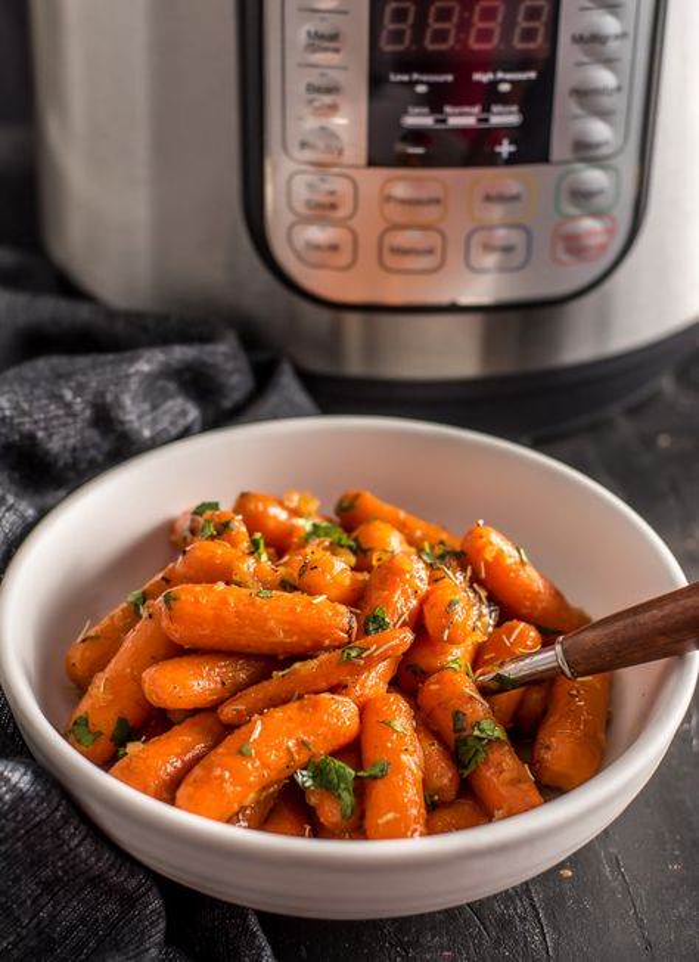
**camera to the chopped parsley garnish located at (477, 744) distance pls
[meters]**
That's 0.556 m.

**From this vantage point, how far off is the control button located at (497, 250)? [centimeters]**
It's 69.0 cm away.

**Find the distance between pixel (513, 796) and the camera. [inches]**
Depth: 21.3 in.

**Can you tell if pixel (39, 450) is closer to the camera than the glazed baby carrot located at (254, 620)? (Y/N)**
N.

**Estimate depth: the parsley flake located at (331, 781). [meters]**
The depth is 0.542 m.

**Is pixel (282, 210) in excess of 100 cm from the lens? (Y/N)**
N.

